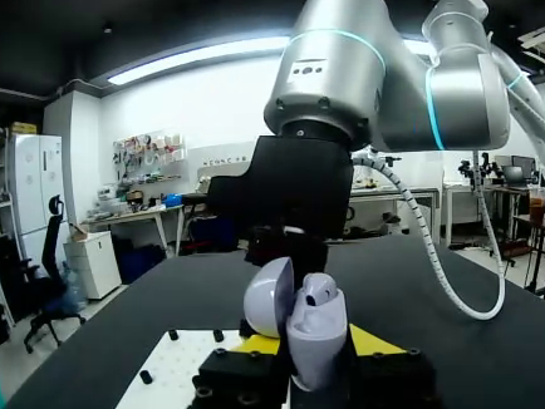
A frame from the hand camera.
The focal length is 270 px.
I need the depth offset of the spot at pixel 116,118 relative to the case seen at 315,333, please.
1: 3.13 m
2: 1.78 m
1
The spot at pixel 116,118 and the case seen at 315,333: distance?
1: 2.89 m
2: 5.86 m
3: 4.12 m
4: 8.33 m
3
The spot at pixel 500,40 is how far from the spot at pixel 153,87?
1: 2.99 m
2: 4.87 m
2
